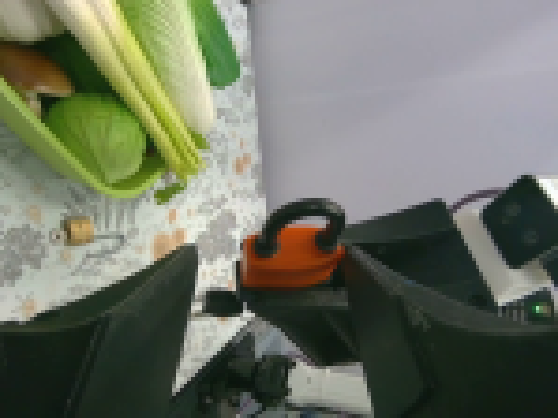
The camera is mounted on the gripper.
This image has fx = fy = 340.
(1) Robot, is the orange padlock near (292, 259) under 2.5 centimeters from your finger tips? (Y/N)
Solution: Y
